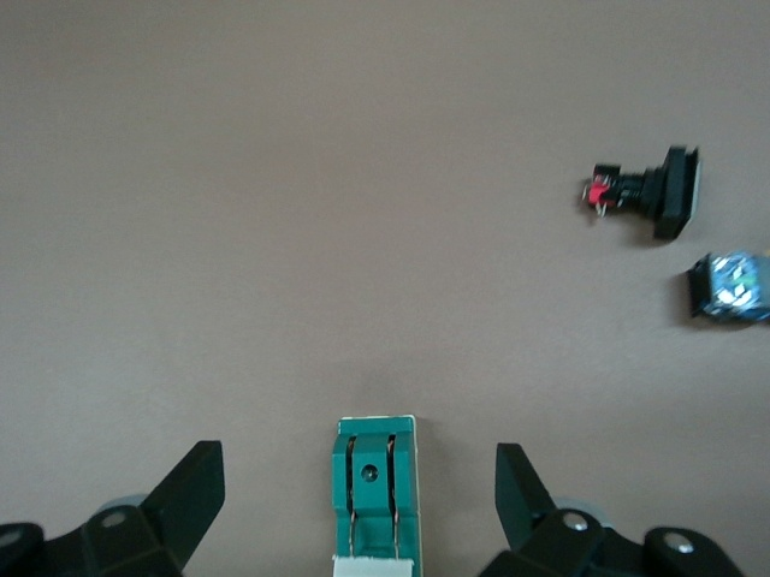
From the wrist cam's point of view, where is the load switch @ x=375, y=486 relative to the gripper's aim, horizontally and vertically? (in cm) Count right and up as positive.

(0.4, -4.1)

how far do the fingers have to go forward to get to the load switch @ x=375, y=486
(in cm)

6.8

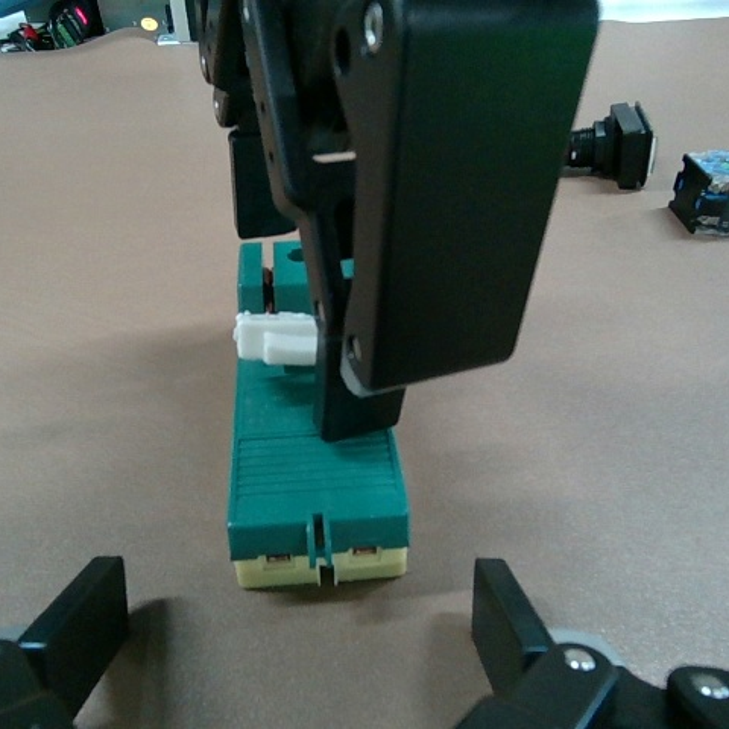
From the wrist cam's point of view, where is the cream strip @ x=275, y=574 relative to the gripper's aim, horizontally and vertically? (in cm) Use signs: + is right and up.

(-0.6, 1.2)

